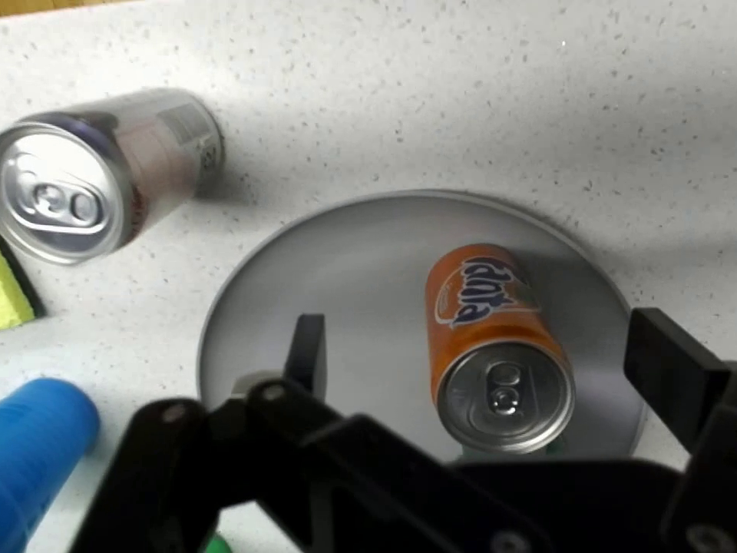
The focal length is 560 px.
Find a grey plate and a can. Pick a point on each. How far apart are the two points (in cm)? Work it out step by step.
Grey plate: pixel (344, 263), depth ≈ 32.0 cm
Can: pixel (500, 367), depth ≈ 22.0 cm
Difference in the image plane ≈ 7.8 cm
Depth difference = 32.0 - 22.0 = 10.0 cm
Distance = √(difference in the image plane² + depth difference²) = √(7.8² + 10.0²) = 12.7 cm
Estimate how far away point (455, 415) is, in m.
0.229
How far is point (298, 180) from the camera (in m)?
0.304
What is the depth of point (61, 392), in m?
0.364
